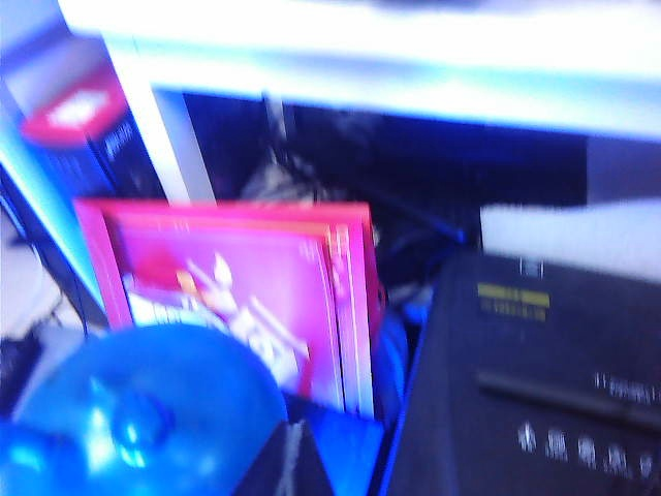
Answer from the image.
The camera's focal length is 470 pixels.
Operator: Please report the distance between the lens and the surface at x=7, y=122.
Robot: 58.8 centimeters
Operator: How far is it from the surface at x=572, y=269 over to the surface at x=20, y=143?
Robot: 67.9 centimeters
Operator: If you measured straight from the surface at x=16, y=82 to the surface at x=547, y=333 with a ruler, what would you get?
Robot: 67.4 centimeters
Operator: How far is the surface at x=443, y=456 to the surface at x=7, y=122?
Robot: 62.7 centimeters
